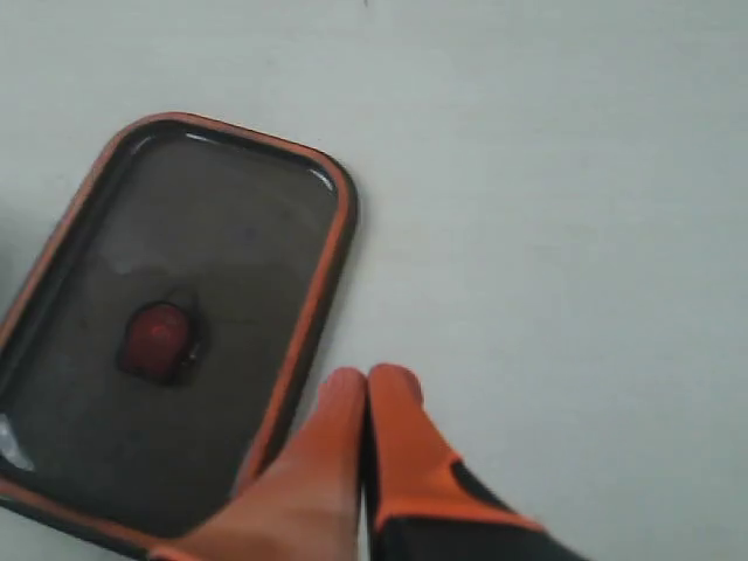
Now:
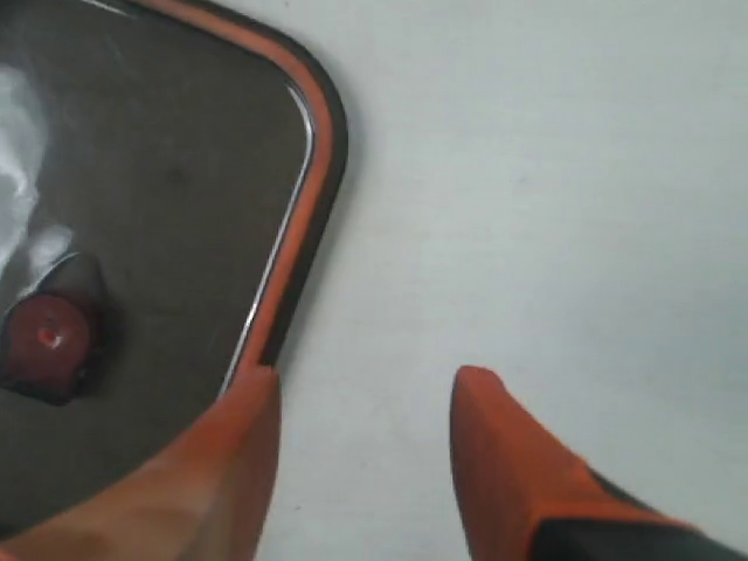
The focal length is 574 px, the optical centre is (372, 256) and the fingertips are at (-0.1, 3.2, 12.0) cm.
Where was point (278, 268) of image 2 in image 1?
[316, 280]
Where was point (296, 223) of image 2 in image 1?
[327, 248]
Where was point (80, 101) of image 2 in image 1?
[190, 193]
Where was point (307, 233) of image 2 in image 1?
[334, 257]
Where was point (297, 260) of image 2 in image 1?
[327, 274]
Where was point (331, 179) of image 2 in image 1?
[348, 222]
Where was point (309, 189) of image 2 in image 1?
[334, 227]
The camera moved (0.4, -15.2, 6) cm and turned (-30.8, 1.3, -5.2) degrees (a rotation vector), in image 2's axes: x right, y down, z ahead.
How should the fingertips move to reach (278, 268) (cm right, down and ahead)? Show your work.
Match in image 1: (316, 280)
Lens distortion: small
Corrected for the turn = (316, 280) rotated by (30.8, -1.3, 5.2) degrees = (307, -61)
Shift in y = -61 - 268 = -329 px
Pixels from centre = -61 - 256 = -317 px
Depth = (focal length * move down - pixels from centre * move ahead) / shift = (574 * (-15.2) - (-317) * 6) / (-329) = (-8724.8 - (-1902)) / (-329) = -6822.8 / (-329) = 20.7 cm
Right of the camera = (x - centre x) * depth / focal length = (278 - 372) * 20.7 / 574 = -3.4 cm
Down from the camera = (y - centre y) * depth / focal length = (268 - 256) * 20.7 / 574 = 0.4 cm
From the fingertips = (right, down, depth) - fingertips = (-3.4, 0.4, 20.7) - (-0.1, 3.2, 12.0) = (-3.3, -2.8, 8.7) cm
Would the fingertips close on that exact spot? no
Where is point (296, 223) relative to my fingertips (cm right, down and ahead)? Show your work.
Match in image 1: (327, 248)
Lens distortion: small
Corrected for the turn = (327, 248) rotated by (30.8, -1.3, 5.2) degrees = (322, -103)
Shift in y = -103 - 223 = -326 px
Pixels from centre = -103 - 256 = -359 px
Depth = (focal length * move down - pixels from centre * move ahead) / shift = (574 * (-15.2) - (-359) * 6) / (-326) = (-8724.8 - (-2154)) / (-326) = -6570.8 / (-326) = 20.2 cm
Right of the camera = (x - centre x) * depth / focal length = (296 - 372) * 20.2 / 574 = -2.7 cm
Down from the camera = (y - centre y) * depth / focal length = (223 - 256) * 20.2 / 574 = -1.2 cm
From the fingertips = (right, down, depth) - fingertips = (-2.7, -1.2, 20.2) - (-0.1, 3.2, 12.0) = (-2.6, -4.4, 8.2) cm
Would the fingertips close on that exact spot? no
